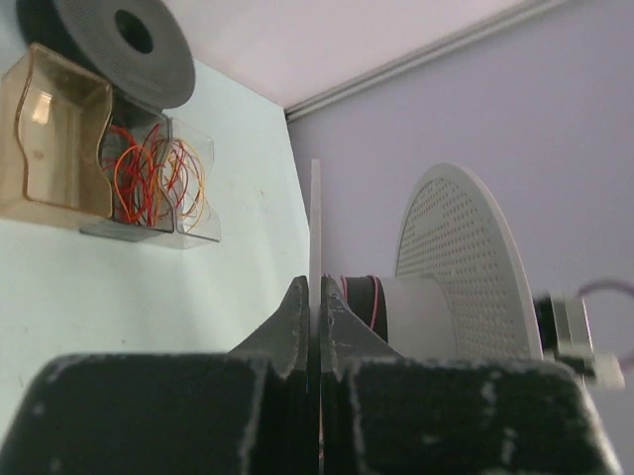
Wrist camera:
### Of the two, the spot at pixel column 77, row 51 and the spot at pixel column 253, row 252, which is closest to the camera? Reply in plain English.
Closer: the spot at pixel column 77, row 51

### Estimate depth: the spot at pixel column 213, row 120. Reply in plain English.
It's 69.4 cm away.

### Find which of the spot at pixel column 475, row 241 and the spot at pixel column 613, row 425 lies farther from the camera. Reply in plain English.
My answer is the spot at pixel column 613, row 425.

